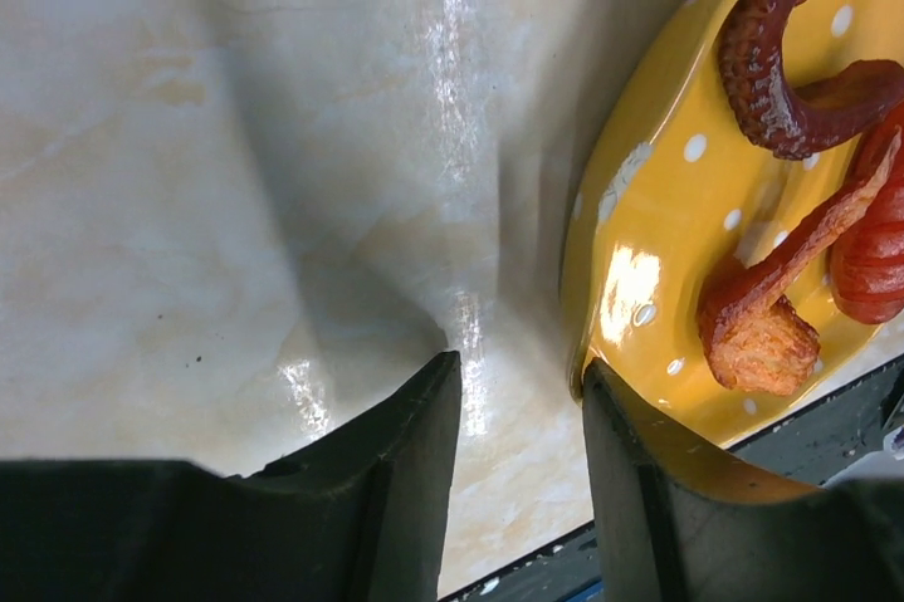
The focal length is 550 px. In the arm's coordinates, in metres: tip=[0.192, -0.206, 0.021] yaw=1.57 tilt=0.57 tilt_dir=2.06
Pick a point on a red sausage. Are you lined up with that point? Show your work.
Red sausage: at (879, 250)
Where the gripper would land: (495, 345)
Gap right in the picture ≈ 0.132 m
Gap up in the picture ≈ 0.010 m
Picture right, in the arm's axes = (cos(yaw), sin(yaw)) = (cos(1.57), sin(1.57)) = (0.001, 1.000)
Picture up, in the arm's axes = (-sin(yaw), cos(yaw)) = (-1.000, 0.001)
Move = gap right × picture right + gap up × picture up = 0.132 × (0.001, 1.000) + 0.010 × (-1.000, 0.001) = (-0.010, 0.132) m
New position = tip + move = (0.192, -0.206) + (-0.010, 0.132) = (0.182, -0.074) m
Distance to move = √((-0.010)² + 0.132²) = 0.132 m
Lined up (within 0.02 m)? 0.132 ≥ 0.02, so no
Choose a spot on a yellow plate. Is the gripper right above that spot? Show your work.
Yellow plate: at (690, 196)
Where the gripper would land: (495, 345)
Gap right in the picture ≈ 0.056 m
Gap up in the picture ≈ 0.039 m
Picture right, in the arm's axes = (cos(yaw), sin(yaw)) = (cos(1.57), sin(1.57)) = (0.001, 1.000)
Picture up, in the arm's axes = (-sin(yaw), cos(yaw)) = (-1.000, 0.001)
Move = gap right × picture right + gap up × picture up = 0.056 × (0.001, 1.000) + 0.039 × (-1.000, 0.001) = (-0.039, 0.056) m
New position = tip + move = (0.192, -0.206) + (-0.039, 0.056) = (0.153, -0.150) m
Distance to move = √((-0.039)² + 0.056²) = 0.068 m
Lined up (within 0.02 m)? 0.068 ≥ 0.02, so no
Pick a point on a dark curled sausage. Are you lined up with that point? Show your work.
Dark curled sausage: at (802, 121)
Where the gripper would land: (495, 345)
Gap right in the picture ≈ 0.069 m
Gap up in the picture ≈ 0.063 m
Picture right, in the arm's axes = (cos(yaw), sin(yaw)) = (cos(1.57), sin(1.57)) = (0.001, 1.000)
Picture up, in the arm's axes = (-sin(yaw), cos(yaw)) = (-1.000, 0.001)
Move = gap right × picture right + gap up × picture up = 0.069 × (0.001, 1.000) + 0.063 × (-1.000, 0.001) = (-0.063, 0.069) m
New position = tip + move = (0.192, -0.206) + (-0.063, 0.069) = (0.129, -0.137) m
Distance to move = √((-0.063)² + 0.069²) = 0.093 m
Lined up (within 0.02 m)? 0.093 ≥ 0.02, so no
